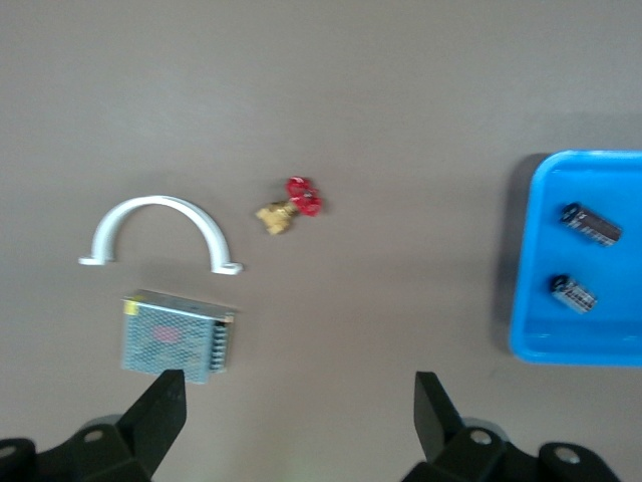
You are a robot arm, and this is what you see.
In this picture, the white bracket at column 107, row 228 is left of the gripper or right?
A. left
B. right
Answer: A
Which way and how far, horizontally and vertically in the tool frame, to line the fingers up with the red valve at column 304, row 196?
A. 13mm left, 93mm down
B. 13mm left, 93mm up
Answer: B
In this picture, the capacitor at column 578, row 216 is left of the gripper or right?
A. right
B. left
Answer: A
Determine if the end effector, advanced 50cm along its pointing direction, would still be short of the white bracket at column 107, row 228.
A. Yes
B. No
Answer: B
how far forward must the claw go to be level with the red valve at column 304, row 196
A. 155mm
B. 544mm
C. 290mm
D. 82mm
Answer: C
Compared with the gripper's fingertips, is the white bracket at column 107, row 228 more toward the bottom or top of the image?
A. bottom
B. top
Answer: B
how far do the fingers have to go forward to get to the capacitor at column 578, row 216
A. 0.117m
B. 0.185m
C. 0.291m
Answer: C
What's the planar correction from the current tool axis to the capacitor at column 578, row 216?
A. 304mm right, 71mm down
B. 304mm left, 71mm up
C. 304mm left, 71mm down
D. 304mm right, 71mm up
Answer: D
